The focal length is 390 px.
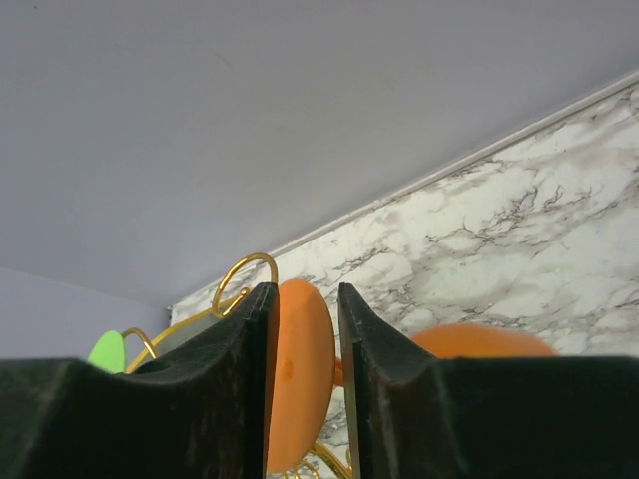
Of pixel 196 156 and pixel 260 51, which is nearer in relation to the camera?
pixel 260 51

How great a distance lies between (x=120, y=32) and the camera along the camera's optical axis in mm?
365

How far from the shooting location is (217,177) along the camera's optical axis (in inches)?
22.05

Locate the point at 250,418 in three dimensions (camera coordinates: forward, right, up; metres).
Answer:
(0.090, -0.017, -0.041)

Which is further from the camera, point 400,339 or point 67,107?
point 67,107

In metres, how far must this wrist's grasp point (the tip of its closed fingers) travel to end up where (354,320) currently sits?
0.050

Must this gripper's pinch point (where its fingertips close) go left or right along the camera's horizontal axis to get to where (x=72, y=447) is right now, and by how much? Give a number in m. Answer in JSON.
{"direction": "left", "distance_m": 0.016}

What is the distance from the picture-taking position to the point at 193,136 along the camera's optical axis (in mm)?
488

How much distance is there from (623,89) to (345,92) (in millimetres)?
323

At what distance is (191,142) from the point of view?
49.6cm

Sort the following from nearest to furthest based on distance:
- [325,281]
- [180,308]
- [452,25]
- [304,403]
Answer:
[304,403] → [452,25] → [325,281] → [180,308]

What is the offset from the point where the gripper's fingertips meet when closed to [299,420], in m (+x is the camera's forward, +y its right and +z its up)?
(0.001, -0.003, -0.049)

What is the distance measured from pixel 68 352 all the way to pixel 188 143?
55.3cm

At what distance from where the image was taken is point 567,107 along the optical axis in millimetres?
483

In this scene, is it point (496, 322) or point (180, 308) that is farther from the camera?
point (180, 308)

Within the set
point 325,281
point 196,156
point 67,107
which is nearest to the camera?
point 67,107

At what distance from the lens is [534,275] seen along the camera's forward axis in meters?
0.437

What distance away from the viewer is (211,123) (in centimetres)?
47.3

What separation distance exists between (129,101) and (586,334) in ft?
1.779

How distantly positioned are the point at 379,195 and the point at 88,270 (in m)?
0.595

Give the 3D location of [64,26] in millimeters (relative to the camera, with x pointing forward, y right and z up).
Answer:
(355, -237, 199)

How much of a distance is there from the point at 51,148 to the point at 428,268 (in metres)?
0.509

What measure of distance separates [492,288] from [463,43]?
0.904 feet

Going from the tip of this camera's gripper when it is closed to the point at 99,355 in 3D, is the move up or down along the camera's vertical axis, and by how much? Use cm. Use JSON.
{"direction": "down", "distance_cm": 6.2}

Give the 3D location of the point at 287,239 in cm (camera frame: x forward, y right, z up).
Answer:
(73.1, -6.6, 0.5)

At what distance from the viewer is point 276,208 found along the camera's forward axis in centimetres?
64.2

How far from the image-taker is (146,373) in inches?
2.65
